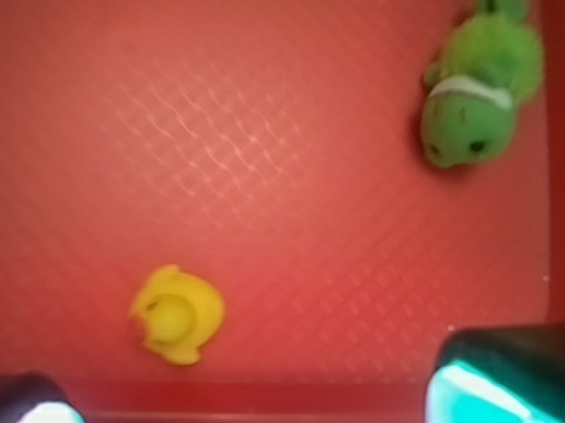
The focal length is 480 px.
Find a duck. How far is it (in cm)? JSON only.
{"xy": [179, 311], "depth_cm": 16.2}
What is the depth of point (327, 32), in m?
0.208
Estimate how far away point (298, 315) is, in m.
0.196
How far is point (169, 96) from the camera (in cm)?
19.5
